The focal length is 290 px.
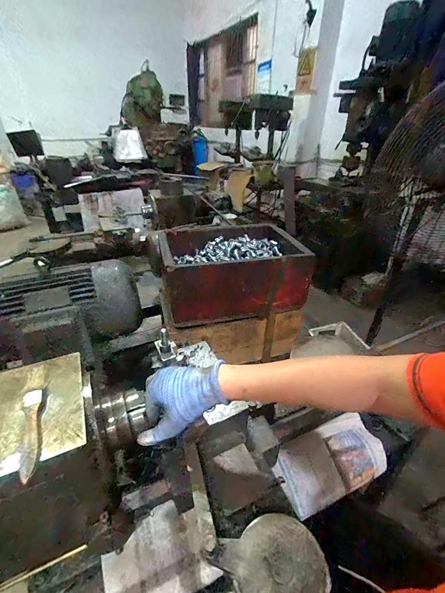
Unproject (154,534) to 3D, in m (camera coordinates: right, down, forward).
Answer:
(-0.107, 0.377, 0.452)

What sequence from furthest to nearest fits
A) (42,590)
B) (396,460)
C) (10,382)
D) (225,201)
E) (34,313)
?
(225,201), (396,460), (34,313), (42,590), (10,382)

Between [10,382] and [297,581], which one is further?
[10,382]

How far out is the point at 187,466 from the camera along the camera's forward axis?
39.8cm

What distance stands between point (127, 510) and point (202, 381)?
0.729ft

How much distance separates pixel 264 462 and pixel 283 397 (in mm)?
147

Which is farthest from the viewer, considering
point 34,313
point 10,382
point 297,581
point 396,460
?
point 396,460

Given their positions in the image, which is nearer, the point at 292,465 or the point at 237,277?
the point at 292,465

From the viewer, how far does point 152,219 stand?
1.328 m

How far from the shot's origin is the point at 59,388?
36.0 cm

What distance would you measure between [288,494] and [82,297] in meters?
0.568

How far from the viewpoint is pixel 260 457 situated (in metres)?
0.447

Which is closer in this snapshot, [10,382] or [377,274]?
[10,382]

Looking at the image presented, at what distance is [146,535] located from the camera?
1.471ft

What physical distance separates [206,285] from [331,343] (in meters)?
0.321

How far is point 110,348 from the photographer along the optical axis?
631 mm

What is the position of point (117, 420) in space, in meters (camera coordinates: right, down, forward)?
(-0.142, 0.168, 0.386)

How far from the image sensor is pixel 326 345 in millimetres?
657

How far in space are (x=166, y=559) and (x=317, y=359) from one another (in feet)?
1.288

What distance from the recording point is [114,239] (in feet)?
3.984

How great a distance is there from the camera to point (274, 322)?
75.9 centimetres

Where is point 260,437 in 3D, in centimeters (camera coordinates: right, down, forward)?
(6.4, 23.4, 47.4)

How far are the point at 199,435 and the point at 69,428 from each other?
0.201m
